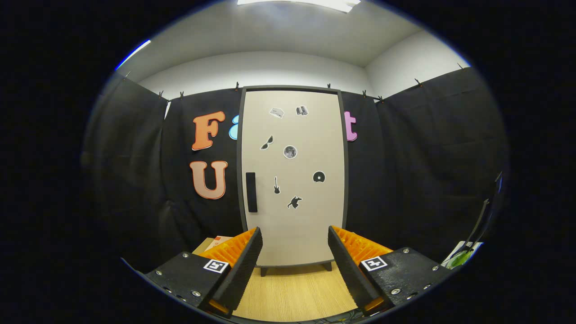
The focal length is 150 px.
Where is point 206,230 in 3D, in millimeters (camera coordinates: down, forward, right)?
(561, 921, -672)

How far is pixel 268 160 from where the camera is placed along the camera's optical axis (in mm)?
456

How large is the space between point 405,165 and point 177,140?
1752mm

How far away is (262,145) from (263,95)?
8.01 inches

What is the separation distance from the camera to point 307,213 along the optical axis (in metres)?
0.48

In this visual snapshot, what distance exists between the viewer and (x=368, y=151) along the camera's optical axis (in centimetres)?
116.0

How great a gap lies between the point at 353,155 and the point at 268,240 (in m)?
1.00

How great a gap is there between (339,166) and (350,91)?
1.21 metres

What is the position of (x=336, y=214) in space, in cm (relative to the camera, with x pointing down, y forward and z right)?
(19.4, 49.5, 16.2)

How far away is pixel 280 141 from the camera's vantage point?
18.16 inches

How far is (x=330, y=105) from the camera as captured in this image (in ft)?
1.57

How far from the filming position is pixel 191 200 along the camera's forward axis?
0.90 meters

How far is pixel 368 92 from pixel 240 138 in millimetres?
1520

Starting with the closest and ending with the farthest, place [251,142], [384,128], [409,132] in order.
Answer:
[251,142] → [409,132] → [384,128]

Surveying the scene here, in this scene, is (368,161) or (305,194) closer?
(305,194)

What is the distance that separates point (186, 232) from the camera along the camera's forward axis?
84.5 centimetres

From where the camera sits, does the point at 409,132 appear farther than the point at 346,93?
No

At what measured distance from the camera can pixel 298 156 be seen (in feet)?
1.54

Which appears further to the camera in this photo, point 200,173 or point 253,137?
point 200,173

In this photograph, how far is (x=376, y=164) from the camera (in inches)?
44.74

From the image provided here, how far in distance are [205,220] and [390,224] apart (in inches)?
58.67

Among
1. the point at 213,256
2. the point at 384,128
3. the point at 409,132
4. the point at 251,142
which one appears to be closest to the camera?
the point at 213,256

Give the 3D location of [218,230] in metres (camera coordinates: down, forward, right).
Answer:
(0.554, 0.940, -0.568)
